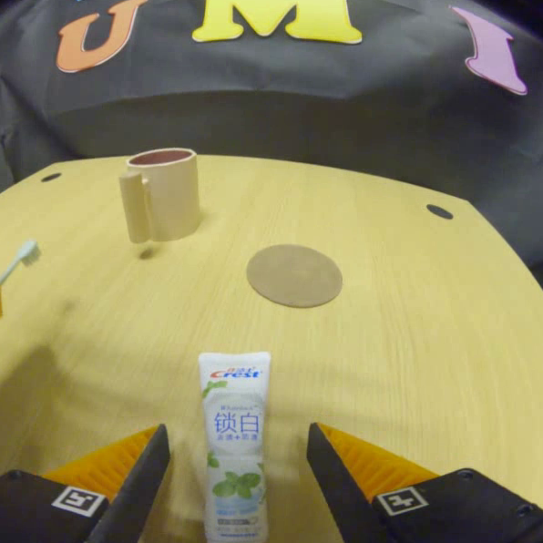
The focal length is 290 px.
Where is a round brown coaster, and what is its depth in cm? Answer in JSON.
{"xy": [295, 275], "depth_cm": 27.0}
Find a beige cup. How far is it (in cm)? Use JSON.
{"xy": [157, 181], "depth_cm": 25.2}
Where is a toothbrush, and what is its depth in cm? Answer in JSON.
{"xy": [27, 254], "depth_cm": 17.2}
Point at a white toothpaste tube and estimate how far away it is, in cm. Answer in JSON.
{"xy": [234, 373], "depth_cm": 17.4}
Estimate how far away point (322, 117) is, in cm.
45.5
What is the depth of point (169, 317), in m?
0.23
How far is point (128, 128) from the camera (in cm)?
54.2
